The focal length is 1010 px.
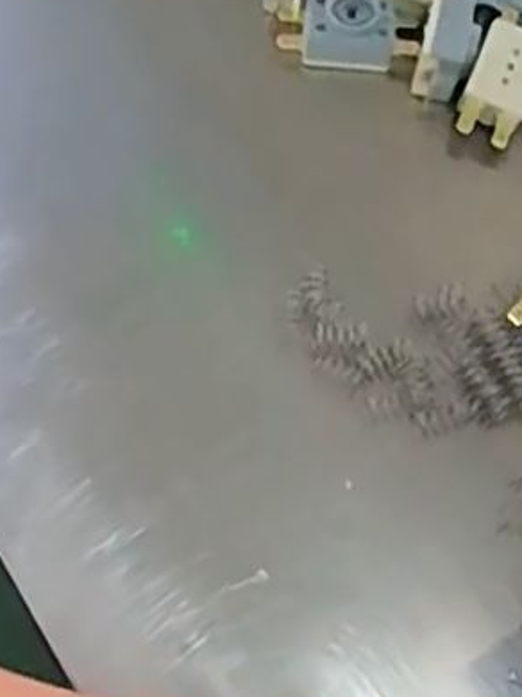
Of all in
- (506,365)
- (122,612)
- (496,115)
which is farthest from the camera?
(496,115)

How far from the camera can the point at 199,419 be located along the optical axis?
1.159ft

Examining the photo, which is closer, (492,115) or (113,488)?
(113,488)

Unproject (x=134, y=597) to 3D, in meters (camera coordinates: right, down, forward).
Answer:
(-0.040, 0.080, 0.326)

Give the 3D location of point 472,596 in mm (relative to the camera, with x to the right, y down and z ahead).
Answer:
(69, 81, 330)

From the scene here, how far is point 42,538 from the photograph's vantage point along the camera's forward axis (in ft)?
1.09

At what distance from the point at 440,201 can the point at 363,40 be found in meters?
0.07

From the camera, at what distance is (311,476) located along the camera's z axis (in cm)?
34.4

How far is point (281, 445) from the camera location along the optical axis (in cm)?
34.9

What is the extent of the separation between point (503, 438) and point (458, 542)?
0.04 meters

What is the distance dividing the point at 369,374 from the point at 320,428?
0.086 ft

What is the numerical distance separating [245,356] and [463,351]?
0.08m

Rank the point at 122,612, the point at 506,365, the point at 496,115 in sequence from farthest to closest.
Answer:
1. the point at 496,115
2. the point at 506,365
3. the point at 122,612

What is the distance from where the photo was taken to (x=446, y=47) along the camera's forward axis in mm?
398

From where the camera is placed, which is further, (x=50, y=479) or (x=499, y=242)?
(x=499, y=242)

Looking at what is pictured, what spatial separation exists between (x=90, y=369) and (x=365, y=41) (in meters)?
0.18

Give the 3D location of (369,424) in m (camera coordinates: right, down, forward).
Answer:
(0.038, 0.026, 0.352)

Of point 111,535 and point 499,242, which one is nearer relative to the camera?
point 111,535

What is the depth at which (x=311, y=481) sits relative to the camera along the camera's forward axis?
343mm

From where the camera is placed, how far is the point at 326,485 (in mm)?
343

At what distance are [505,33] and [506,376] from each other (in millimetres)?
149

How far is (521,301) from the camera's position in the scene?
36.2 centimetres

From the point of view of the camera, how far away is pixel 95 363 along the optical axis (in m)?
0.36
